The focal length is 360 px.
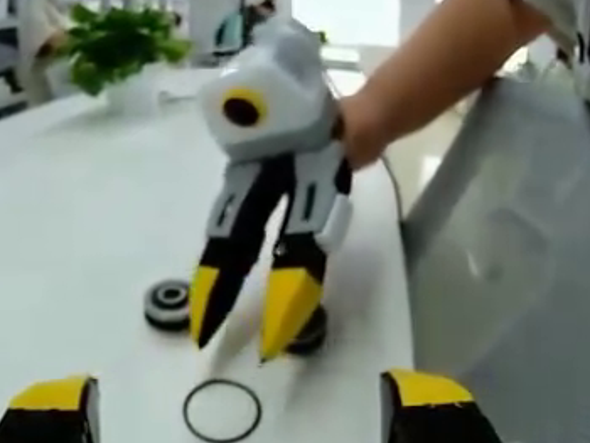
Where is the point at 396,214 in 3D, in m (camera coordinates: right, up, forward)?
(0.118, 0.007, 0.402)

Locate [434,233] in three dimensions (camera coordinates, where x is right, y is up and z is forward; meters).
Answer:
(0.142, -0.012, 0.346)

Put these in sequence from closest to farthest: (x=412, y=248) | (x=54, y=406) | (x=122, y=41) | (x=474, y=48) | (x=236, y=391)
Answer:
(x=54, y=406) < (x=236, y=391) < (x=474, y=48) < (x=412, y=248) < (x=122, y=41)

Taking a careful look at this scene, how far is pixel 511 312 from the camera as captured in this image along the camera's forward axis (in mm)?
228

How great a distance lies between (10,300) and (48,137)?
1.949 feet

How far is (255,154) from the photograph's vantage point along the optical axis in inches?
9.39

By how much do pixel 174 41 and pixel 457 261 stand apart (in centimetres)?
77.9

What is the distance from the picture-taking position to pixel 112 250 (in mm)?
305

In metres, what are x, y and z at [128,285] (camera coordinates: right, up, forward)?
(-0.133, -0.053, 0.265)

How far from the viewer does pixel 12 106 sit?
6.146 ft

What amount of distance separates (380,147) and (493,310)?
0.537 feet

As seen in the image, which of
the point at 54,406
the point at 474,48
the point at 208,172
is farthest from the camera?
the point at 208,172

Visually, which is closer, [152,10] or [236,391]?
[236,391]

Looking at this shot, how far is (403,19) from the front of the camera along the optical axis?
13.208ft

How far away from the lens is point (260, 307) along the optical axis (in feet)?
0.849

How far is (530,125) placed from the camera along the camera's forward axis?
0.243 m

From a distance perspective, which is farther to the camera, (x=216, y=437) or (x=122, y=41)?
(x=122, y=41)

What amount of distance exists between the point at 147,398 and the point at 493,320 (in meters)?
0.249

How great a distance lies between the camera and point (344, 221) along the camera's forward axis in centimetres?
20.1

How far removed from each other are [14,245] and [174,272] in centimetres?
19.3

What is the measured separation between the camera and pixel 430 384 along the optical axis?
0.095 meters

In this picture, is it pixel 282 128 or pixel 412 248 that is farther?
pixel 412 248

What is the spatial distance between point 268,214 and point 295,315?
0.093 metres
